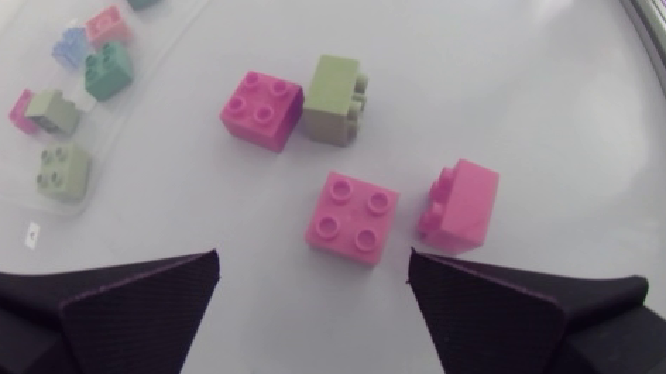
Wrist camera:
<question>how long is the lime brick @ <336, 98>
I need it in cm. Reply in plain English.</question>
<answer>The object referred to as the lime brick @ <336, 98> is roughly 4 centimeters long.</answer>
